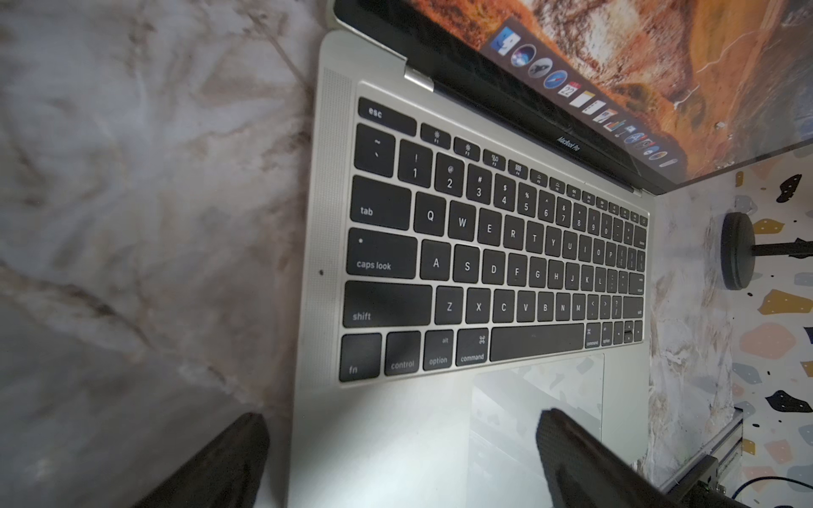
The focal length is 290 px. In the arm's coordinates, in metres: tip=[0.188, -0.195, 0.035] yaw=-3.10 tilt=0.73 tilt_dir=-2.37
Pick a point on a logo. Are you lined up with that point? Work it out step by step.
Logo: at (554, 80)
Going straight down, the gripper lands at: (376, 402)
Error right in the picture ≈ 0.084 m
Error up in the picture ≈ 0.131 m
Picture right, in the arm's axes = (cos(yaw), sin(yaw)) = (cos(-3.10), sin(-3.10)) = (-0.999, -0.042)
Picture up, in the arm's axes = (-sin(yaw), cos(yaw)) = (0.042, -0.999)
Move = error right * picture right + error up * picture up = 0.084 * (-0.999, -0.042) + 0.131 * (0.042, -0.999) = (-0.078, -0.134) m
Goal = tip + move = (0.188, -0.195) + (-0.078, -0.134) = (0.110, -0.329) m
Distance to move = sqrt((-0.078)^2 + (-0.134)^2) = 0.155 m
Lined up (within 0.02 m)? 0.155 >= 0.02, so no
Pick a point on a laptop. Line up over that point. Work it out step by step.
Laptop: at (498, 155)
Going straight down, the gripper lands at: (376, 402)
Error right in the picture ≈ 0.068 m
Error up in the picture ≈ 0.100 m
Picture right, in the arm's axes = (cos(yaw), sin(yaw)) = (cos(-3.10), sin(-3.10)) = (-0.999, -0.042)
Picture up, in the arm's axes = (-sin(yaw), cos(yaw)) = (0.042, -0.999)
Move = error right * picture right + error up * picture up = 0.068 * (-0.999, -0.042) + 0.100 * (0.042, -0.999) = (-0.064, -0.103) m
Goal = tip + move = (0.188, -0.195) + (-0.064, -0.103) = (0.124, -0.298) m
Distance to move = sqrt((-0.064)^2 + (-0.103)^2) = 0.121 m
Already lined up (within 0.02 m)? 0.121 >= 0.02, so no
